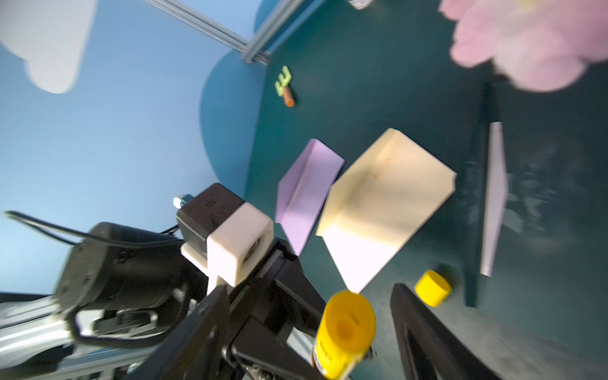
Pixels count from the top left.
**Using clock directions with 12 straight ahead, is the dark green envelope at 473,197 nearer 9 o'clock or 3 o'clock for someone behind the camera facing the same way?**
3 o'clock

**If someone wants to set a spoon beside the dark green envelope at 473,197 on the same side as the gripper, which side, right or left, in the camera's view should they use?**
Left

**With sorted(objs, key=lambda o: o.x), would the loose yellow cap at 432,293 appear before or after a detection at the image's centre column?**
After

